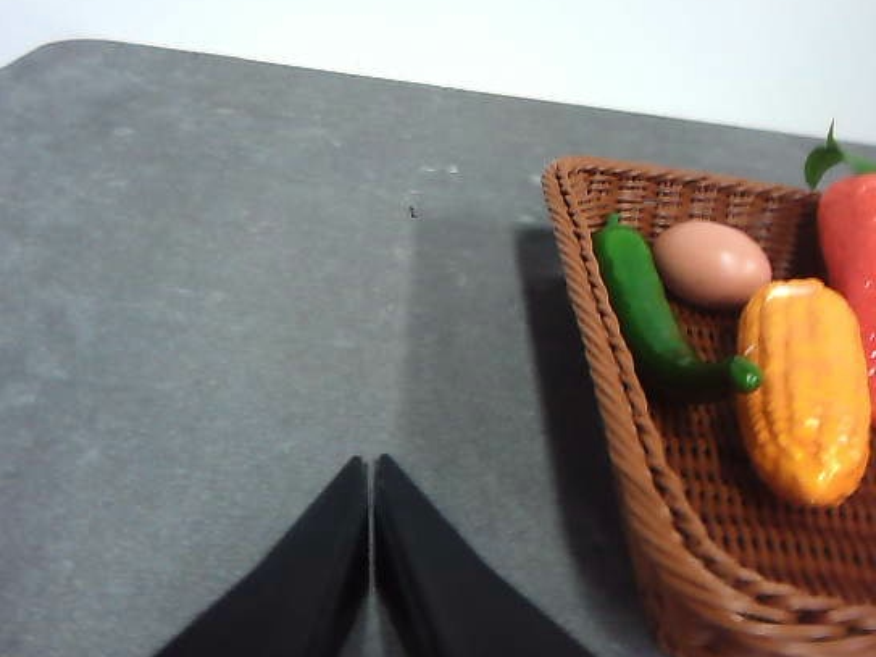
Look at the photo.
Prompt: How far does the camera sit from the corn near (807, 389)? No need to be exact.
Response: around 0.27 m

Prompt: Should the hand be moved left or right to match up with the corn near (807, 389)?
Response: right

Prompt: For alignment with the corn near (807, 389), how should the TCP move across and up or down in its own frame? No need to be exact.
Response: right: 0.16 m; down: 0.05 m

